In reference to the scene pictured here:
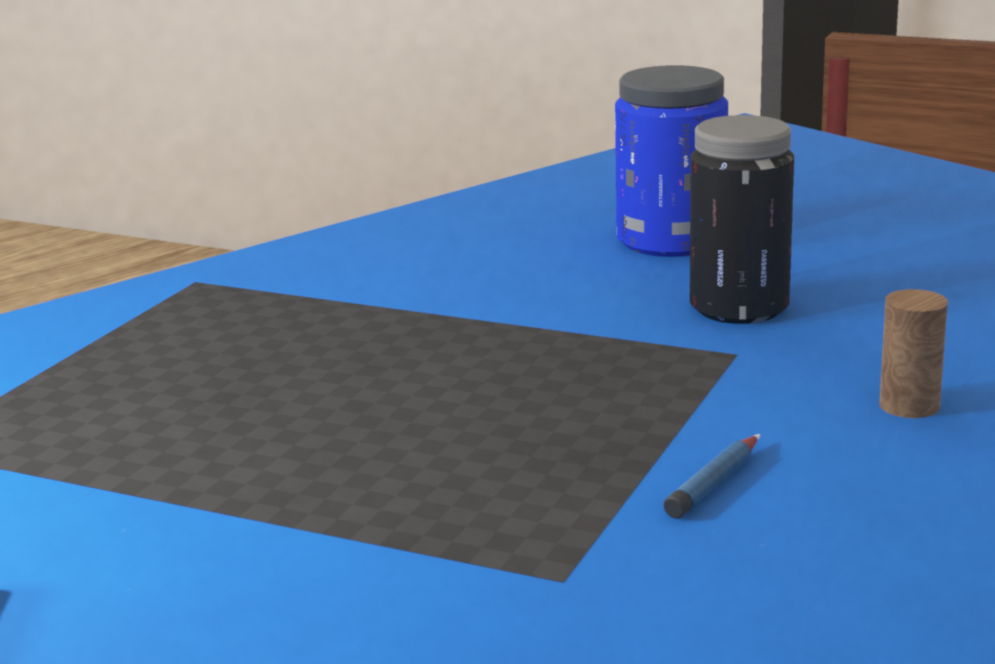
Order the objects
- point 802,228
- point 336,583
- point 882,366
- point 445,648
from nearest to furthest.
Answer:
1. point 445,648
2. point 336,583
3. point 882,366
4. point 802,228

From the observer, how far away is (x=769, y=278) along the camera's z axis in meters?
1.053

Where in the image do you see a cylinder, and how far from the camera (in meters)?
(912, 353), 0.909 meters

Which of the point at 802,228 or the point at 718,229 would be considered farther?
the point at 802,228

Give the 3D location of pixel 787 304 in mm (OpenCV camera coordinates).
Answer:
(196, -19, 1075)

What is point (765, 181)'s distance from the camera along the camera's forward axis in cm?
102.5

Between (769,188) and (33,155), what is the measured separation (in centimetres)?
347.0

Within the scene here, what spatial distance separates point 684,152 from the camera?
3.800ft

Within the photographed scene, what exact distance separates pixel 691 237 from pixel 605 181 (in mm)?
319

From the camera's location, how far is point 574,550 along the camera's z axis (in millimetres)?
799

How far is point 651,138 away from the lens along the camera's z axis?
1.158 metres

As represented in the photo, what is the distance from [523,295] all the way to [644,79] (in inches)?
7.41

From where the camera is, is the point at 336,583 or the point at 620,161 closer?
the point at 336,583

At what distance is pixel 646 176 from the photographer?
3.843 ft

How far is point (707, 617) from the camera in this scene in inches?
29.08

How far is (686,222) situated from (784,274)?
0.444 feet

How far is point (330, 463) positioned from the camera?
900mm

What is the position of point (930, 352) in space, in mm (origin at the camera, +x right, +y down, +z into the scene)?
(249, 12, 910)
